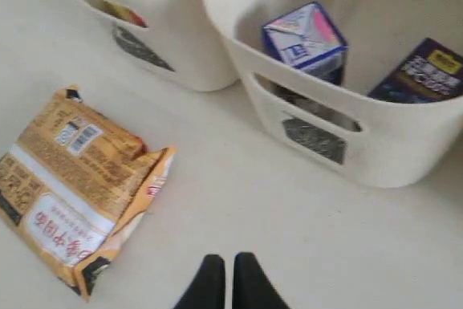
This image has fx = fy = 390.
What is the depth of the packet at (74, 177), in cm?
33.2
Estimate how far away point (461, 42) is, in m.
0.344
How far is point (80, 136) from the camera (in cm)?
35.7
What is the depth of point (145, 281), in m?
0.337
